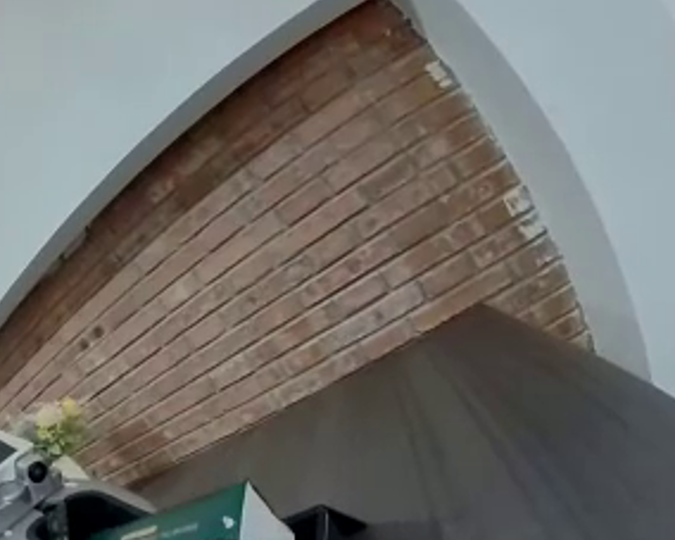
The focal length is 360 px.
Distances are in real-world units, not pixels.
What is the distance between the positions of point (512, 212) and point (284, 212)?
48.5 cm

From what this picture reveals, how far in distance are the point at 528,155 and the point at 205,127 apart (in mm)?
676

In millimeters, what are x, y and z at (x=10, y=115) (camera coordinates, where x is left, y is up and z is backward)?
(793, 471, -702)

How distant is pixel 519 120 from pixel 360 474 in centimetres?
66.8

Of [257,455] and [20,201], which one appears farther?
[20,201]

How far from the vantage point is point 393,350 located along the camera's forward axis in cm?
80.7

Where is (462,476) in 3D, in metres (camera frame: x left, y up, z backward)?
(-0.136, -0.197, -0.328)

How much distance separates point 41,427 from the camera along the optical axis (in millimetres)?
616

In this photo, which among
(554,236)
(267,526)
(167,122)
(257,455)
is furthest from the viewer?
(554,236)

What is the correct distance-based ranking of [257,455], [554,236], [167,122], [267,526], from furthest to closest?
[554,236] > [167,122] > [257,455] > [267,526]

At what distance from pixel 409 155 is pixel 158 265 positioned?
628 millimetres

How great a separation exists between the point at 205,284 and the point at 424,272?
1.627 feet

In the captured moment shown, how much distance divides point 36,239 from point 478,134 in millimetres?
1042

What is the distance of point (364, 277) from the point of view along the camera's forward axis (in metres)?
0.811

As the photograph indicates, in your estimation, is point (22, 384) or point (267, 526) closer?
point (267, 526)

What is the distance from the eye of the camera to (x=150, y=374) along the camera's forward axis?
84.2 cm

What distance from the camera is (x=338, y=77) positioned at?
0.795 metres

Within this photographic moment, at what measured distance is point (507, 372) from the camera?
477 mm

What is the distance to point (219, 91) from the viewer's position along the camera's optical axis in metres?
0.724

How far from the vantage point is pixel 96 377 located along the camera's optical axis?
85.0 cm

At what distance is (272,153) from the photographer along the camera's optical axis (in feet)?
2.650

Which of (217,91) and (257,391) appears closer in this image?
(217,91)

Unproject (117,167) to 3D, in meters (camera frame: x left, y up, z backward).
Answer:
(0.455, 0.247, -0.700)
